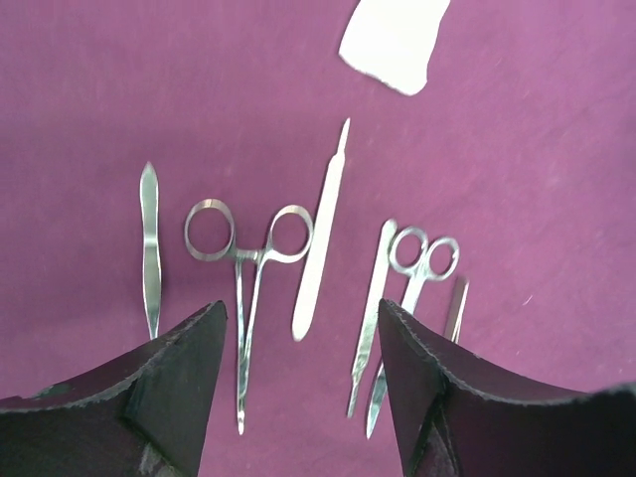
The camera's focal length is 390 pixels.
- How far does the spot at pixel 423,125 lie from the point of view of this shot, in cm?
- about 21.9 centimeters
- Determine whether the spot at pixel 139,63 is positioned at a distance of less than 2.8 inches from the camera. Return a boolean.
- false
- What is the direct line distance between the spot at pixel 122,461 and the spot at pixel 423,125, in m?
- about 0.206 meters
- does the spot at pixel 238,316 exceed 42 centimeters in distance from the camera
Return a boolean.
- false
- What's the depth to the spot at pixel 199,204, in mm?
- about 182 millimeters
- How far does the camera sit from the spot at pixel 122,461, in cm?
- about 6.9 centimeters
